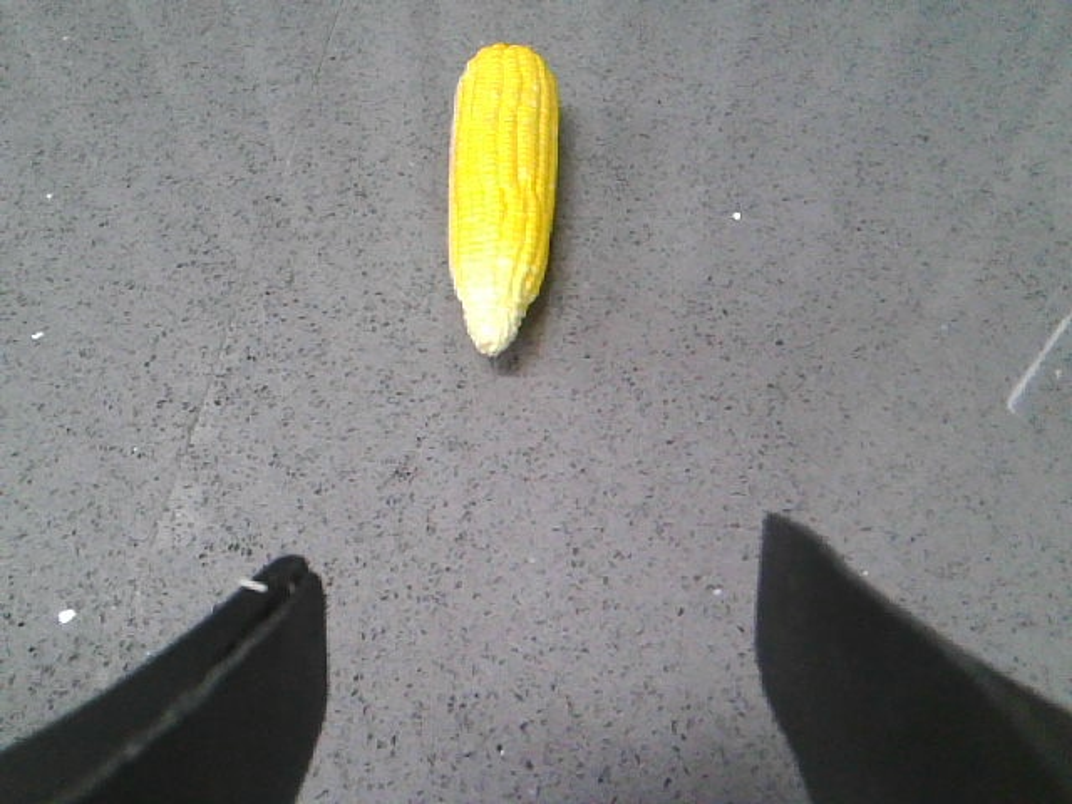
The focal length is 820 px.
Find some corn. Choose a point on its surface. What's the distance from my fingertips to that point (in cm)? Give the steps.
Where the fingertips would meet: at (552, 608), depth ≈ 11.7 cm
Corn: at (505, 134), depth ≈ 36.8 cm
Forward = object depth - fingertip depth = 36.8 - 11.7 = 25.1 cm
Right of the fingertips ≈ -1.4 cm
Down from the fingertips ≈ -14.2 cm
Distance = √(forward² + right² + down²) = √(25.1² + (-1.4)² + (-14.2)²) = 28.9 cm
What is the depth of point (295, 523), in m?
0.300
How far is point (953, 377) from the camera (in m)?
0.343
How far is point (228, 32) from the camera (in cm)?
49.7
